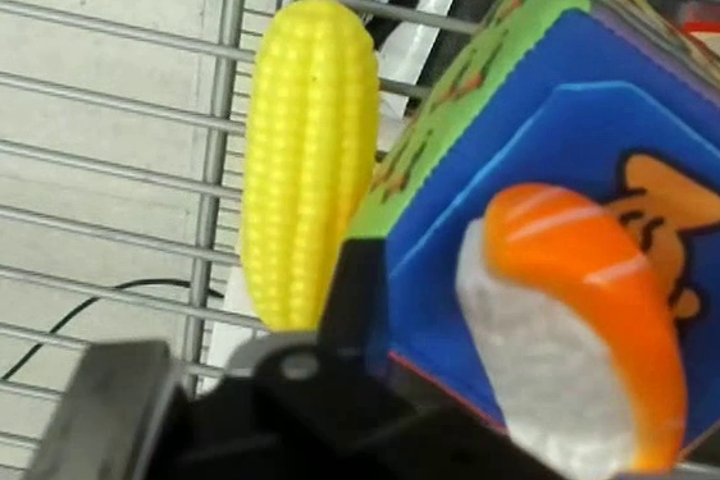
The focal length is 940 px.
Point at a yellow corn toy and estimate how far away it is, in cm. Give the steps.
Position in the image: (311, 115)
Endpoints: (245, 160), (371, 167)
Size in the image = sqrt((371 - 245)^2 + (167 - 160)^2) = 126 px
True size: about 3.1 cm
Distance = focal length * true size / size in the image = 940 * 3.1 / 126 = 23.1 cm
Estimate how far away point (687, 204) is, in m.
0.160
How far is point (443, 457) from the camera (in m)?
0.093
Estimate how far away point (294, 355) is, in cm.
12.0
